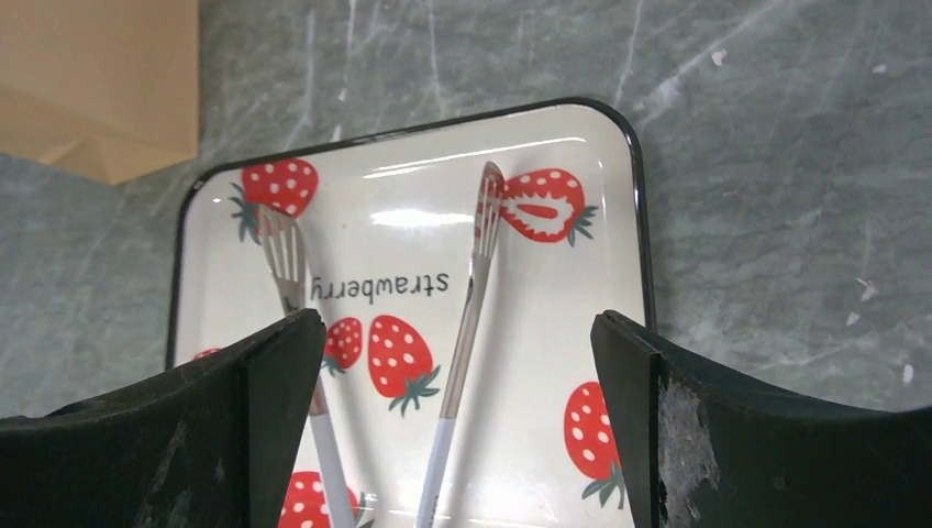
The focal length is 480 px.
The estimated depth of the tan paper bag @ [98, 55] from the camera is 351 millimeters.
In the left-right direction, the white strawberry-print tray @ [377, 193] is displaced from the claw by 64 millimeters to the left.
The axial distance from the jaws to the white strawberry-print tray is 172 millimeters.
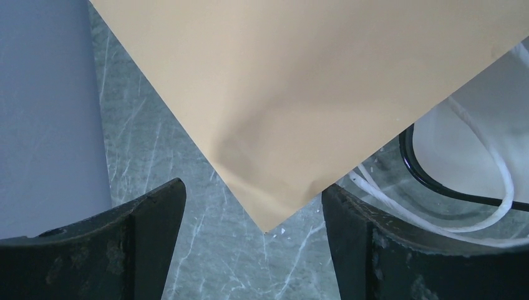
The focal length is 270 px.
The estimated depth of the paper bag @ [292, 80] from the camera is 133 millimeters.
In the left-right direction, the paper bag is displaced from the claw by 20 millimeters to the right.
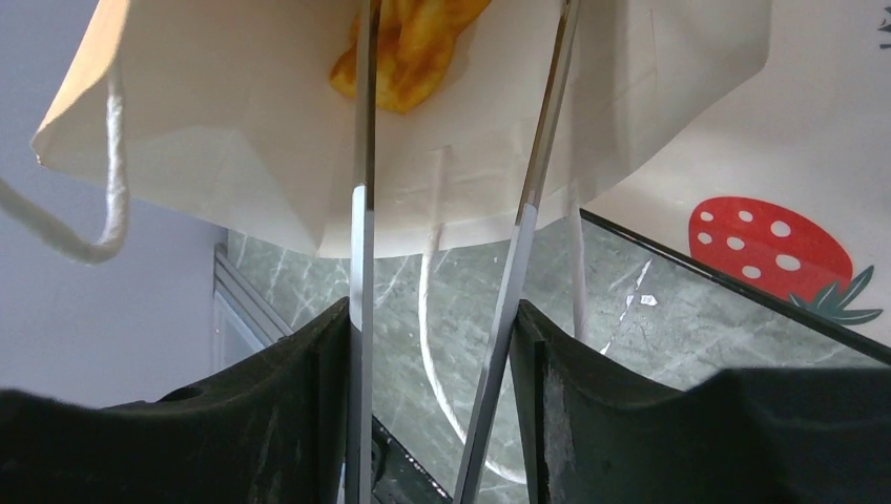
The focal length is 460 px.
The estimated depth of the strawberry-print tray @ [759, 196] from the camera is 208 millimeters.
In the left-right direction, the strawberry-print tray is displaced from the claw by 146 millimeters to the right.
